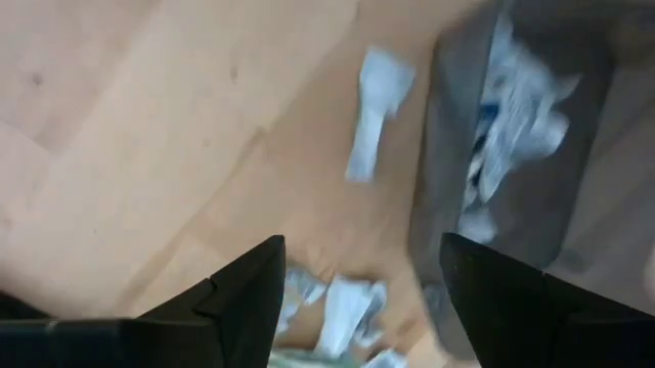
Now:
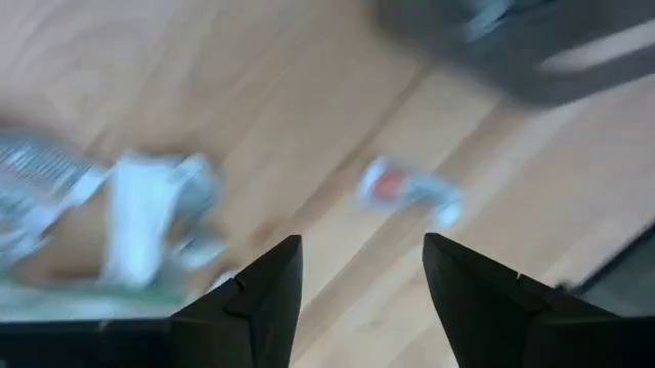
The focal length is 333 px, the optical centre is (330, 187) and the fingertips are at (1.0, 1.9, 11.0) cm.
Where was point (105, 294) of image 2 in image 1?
[314, 360]
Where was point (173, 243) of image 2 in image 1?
[356, 332]
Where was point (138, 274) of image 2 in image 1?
[335, 349]
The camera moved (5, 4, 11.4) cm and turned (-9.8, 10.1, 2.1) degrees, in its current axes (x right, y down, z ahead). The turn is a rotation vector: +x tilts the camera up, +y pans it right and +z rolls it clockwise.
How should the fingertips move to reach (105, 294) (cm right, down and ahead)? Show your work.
Match in image 1: (314, 360)
Lens distortion: small
Without the rotation = (314, 360) rotated by (9.8, -10.1, -2.1) degrees = (262, 297)
Shift in x = 262 - 105 = 157 px
Pixels from centre = 262 - 330 = -68 px
Depth = (focal length * move right - pixels from centre * move ahead) / shift = (333 * 5 - (-68) * 11.4) / 157 = (1665 - (-775.2)) / 157 = 2440.2 / 157 = 15.5 cm
Right of the camera = (x - centre x) * depth / focal length = (105 - 330) * 15.5 / 333 = -10.5 cm
Down from the camera = (y - centre y) * depth / focal length = (294 - 187) * 15.5 / 333 = 5.0 cm
Offset = (right, down, depth) - fingertips = (-10.5, 5.0, 15.5) - (1.0, 1.9, 11.0) = (-11.5, 3.1, 4.5) cm
Is that point where the fingertips would close? no
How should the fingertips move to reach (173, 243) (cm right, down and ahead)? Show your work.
Match in image 1: (356, 332)
Lens distortion: small
Without the rotation = (356, 332) rotated by (9.8, -10.1, -2.1) degrees = (301, 268)
Shift in x = 301 - 173 = 128 px
Pixels from centre = 301 - 330 = -29 px
Depth = (focal length * move right - pixels from centre * move ahead) / shift = (333 * 5 - (-29) * 11.4) / 128 = (1665 - (-330.6)) / 128 = 1995.6 / 128 = 15.6 cm
Right of the camera = (x - centre x) * depth / focal length = (173 - 330) * 15.6 / 333 = -7.4 cm
Down from the camera = (y - centre y) * depth / focal length = (243 - 187) * 15.6 / 333 = 2.6 cm
Offset = (right, down, depth) - fingertips = (-7.4, 2.6, 15.6) - (1.0, 1.9, 11.0) = (-8.4, 0.7, 4.6) cm
Is that point where the fingertips would close? no
